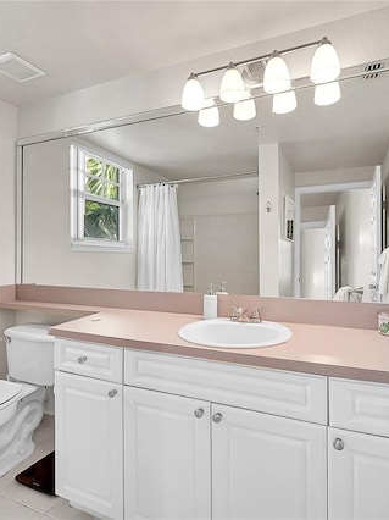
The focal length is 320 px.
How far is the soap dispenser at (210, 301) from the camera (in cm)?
167.6
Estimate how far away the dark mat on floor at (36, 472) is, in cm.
166.7
